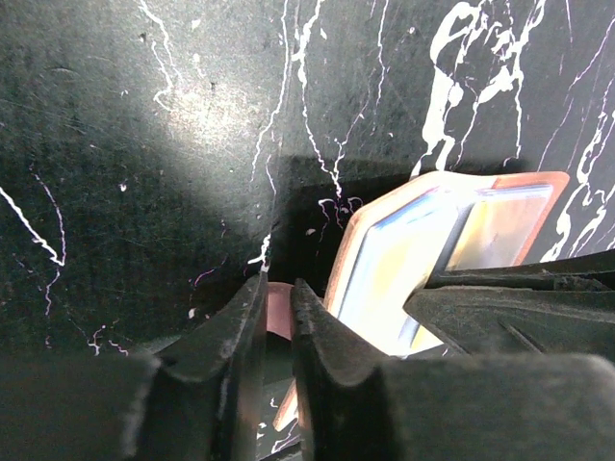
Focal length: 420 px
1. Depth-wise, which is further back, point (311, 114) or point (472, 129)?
It would be point (472, 129).
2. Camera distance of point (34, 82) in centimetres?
Depth: 8.4 cm.
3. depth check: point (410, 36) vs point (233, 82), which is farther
Point (410, 36) is further away.
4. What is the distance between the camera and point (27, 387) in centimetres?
3.1 cm or so.
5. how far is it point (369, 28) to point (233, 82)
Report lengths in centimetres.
roughly 4.5 cm
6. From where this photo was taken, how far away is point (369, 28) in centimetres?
Close to 12.3 cm.
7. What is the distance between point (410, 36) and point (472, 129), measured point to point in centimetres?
approx 5.6 cm
